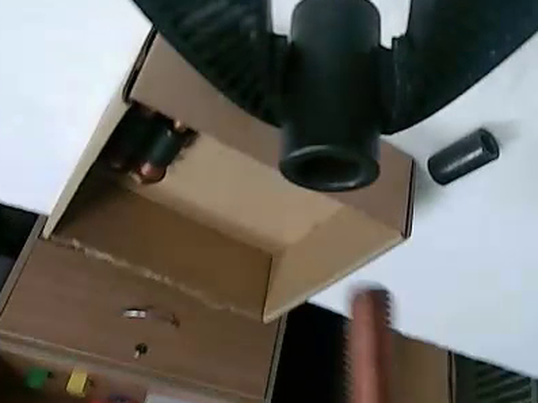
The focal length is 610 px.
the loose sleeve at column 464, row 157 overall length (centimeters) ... 3.6
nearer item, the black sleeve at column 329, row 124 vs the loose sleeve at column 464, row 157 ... black sleeve
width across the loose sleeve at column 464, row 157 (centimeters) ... 1.7
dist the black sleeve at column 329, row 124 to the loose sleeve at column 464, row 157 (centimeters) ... 19.7
